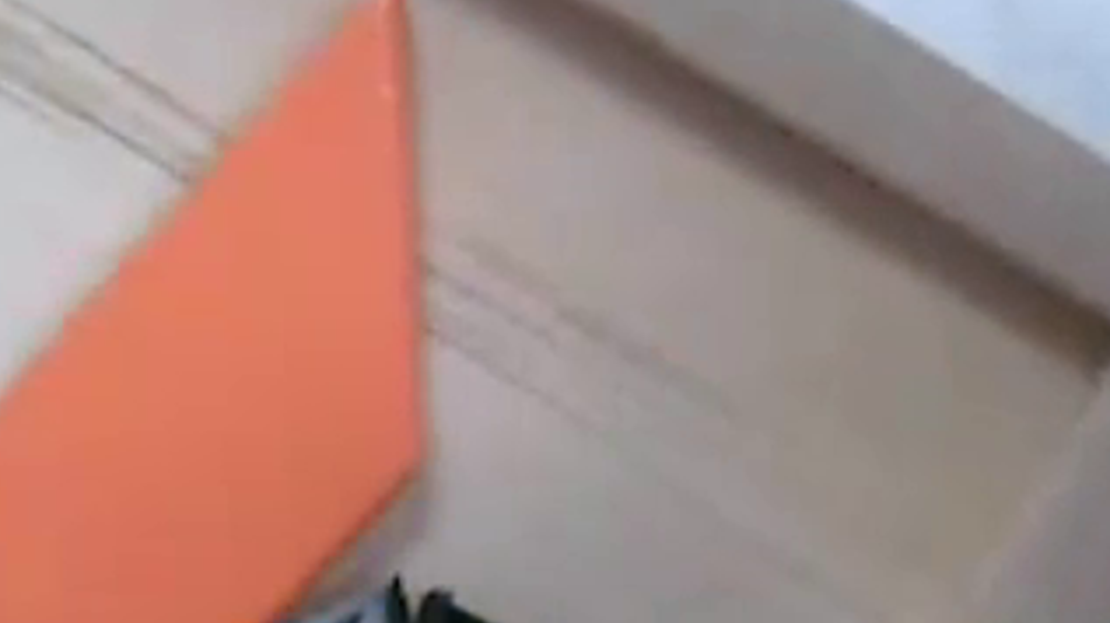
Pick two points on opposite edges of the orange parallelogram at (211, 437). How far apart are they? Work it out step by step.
True size ~ 2.8 cm
Edges: (71, 312), (342, 555)
Size in pixels = sqrt((342 - 71)**2 + (555 - 312)**2) = 364 px
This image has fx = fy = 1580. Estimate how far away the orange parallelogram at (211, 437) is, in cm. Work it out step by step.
Depth = focal length * true size / size in pixels = 1580 * 2.8 / 364 = 12.2 cm
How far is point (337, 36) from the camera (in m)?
0.12
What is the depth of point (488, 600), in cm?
12.3
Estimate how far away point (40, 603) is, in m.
0.12
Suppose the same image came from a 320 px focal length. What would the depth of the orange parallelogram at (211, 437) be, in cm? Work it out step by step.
Depth = focal length * true size / size in pixels = 320 * 2.8 / 364 = 2.5 cm
